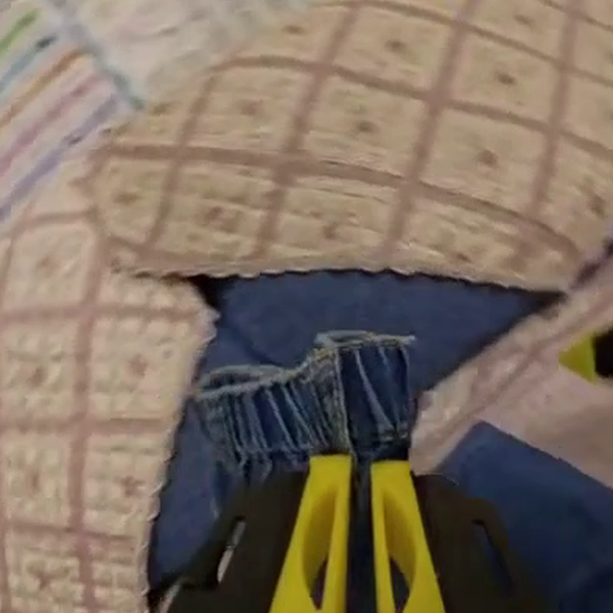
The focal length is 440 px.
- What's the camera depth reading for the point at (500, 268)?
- 82.6 centimetres
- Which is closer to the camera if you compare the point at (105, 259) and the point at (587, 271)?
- the point at (587, 271)
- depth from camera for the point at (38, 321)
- 93.2 centimetres
